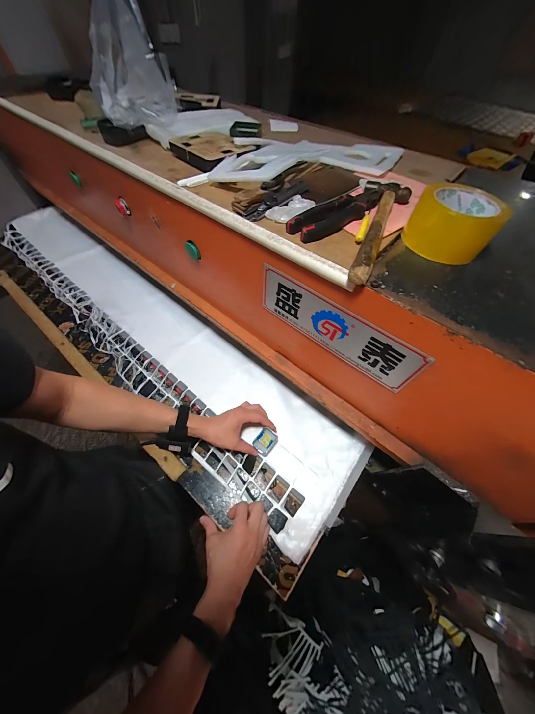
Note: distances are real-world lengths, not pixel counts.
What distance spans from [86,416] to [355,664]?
112.6 cm

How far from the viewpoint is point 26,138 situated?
74.5 cm

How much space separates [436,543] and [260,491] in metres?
0.344

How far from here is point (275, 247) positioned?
1.112 feet

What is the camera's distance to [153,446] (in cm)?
51.7

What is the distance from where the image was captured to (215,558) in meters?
0.393

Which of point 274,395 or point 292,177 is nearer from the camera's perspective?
point 292,177

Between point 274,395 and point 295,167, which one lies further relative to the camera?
point 274,395

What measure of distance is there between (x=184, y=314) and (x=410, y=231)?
63.2cm

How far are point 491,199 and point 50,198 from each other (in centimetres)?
138.0

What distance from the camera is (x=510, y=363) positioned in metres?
0.236

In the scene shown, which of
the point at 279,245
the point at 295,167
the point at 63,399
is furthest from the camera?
the point at 295,167

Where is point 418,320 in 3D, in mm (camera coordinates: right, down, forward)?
(175, -42, 269)

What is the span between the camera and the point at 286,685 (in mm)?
770

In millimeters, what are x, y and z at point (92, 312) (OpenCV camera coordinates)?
(-556, -141, 739)

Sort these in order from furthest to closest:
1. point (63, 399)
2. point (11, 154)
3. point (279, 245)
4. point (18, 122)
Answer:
1. point (11, 154)
2. point (18, 122)
3. point (63, 399)
4. point (279, 245)

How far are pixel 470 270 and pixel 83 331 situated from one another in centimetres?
94.2

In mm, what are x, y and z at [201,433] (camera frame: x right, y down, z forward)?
(-136, 157, 479)

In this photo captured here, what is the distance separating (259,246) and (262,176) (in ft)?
0.405

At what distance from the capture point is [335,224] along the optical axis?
349 mm

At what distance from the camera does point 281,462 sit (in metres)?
0.515

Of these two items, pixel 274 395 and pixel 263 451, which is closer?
pixel 263 451

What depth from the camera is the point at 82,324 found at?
73.6 cm
